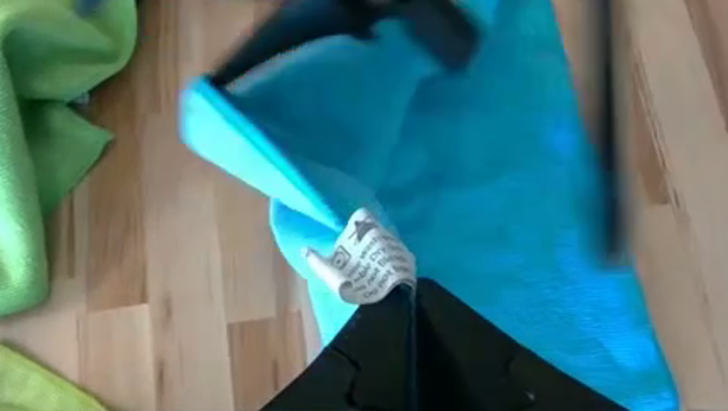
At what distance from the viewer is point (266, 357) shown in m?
0.307

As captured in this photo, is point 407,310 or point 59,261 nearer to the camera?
point 407,310

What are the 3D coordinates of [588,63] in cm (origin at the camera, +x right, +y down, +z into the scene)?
(14.0, -8.8, 33.9)

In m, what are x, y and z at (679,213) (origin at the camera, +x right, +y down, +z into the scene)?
(0.183, 0.005, 0.314)

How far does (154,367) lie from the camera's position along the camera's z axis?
30.9 centimetres

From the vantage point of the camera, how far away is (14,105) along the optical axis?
297mm

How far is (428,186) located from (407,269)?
22.3 cm

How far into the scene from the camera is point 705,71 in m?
0.334

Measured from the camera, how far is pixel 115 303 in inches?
12.57

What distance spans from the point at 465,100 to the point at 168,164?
187 mm

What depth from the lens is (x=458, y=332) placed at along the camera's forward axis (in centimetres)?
7.9

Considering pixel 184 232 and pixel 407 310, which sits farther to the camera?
pixel 184 232

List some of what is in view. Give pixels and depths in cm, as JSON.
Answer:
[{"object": "white label", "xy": [365, 263], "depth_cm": 10.3}]

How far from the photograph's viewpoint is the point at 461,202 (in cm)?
32.1

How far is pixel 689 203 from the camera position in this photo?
0.315 m

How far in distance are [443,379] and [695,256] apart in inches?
11.41

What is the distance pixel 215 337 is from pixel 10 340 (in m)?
0.121

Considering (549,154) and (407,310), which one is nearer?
(407,310)
